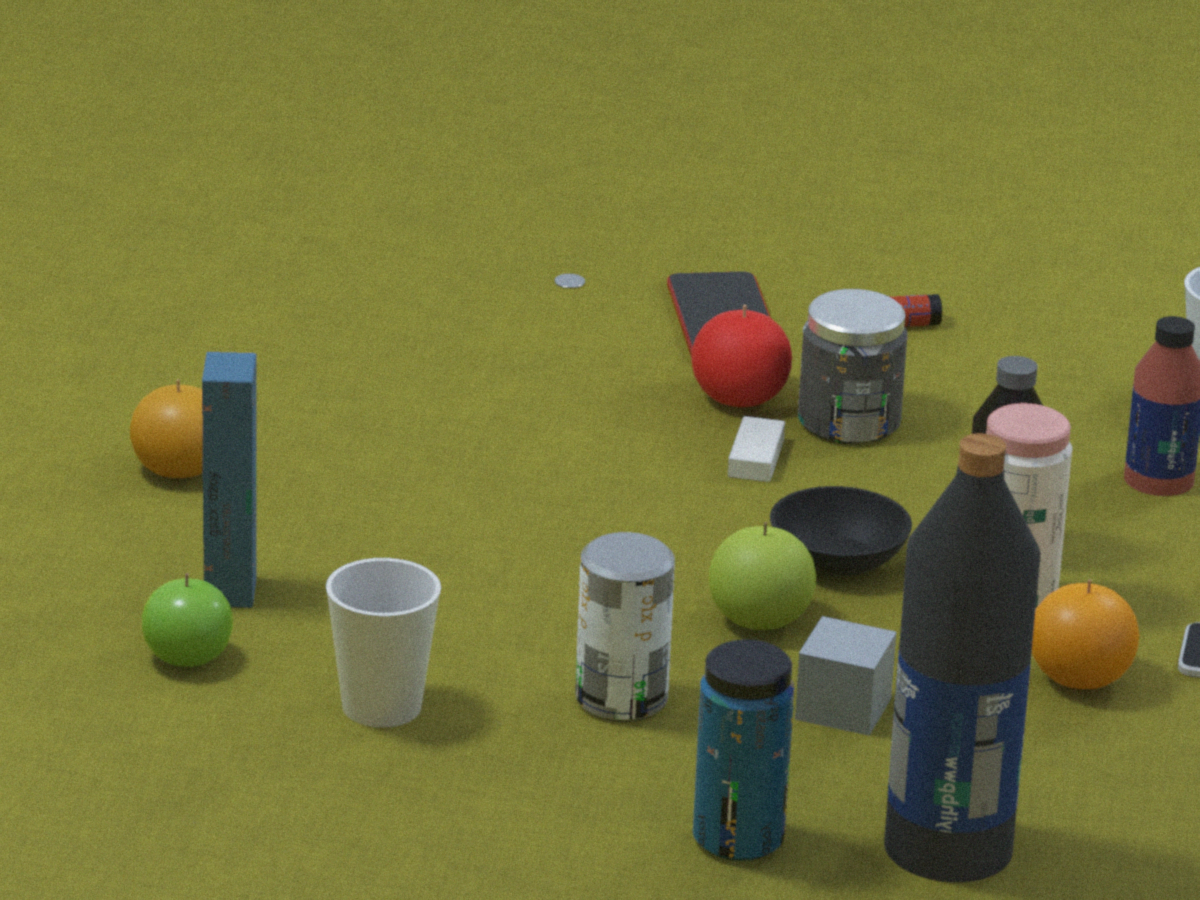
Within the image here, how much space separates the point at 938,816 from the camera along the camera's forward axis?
2976 mm

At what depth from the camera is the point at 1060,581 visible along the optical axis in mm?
3364

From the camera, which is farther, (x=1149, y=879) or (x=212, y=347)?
(x=212, y=347)

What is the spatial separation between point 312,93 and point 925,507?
916 millimetres

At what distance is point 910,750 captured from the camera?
296.8 centimetres

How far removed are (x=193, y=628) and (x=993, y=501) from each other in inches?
24.46

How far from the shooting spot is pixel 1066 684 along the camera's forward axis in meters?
3.210

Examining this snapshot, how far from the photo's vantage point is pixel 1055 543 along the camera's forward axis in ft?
10.779

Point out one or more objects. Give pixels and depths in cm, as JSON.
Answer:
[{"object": "bottle", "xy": [963, 676], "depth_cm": 292.3}, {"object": "jar", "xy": [743, 750], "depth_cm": 296.5}]

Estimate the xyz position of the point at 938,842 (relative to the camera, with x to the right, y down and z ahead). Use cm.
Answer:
(22.7, 26.3, 298.6)

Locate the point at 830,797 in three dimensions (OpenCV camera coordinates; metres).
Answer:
(0.160, 0.241, 3.087)

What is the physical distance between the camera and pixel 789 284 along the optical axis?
12.458ft

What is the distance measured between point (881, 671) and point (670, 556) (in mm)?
173

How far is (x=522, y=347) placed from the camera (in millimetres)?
3675

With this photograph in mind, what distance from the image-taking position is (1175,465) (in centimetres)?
347.6

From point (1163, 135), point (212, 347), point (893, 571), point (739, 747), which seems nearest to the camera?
point (739, 747)

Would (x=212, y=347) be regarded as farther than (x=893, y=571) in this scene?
Yes

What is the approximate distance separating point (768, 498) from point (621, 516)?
12.0 centimetres
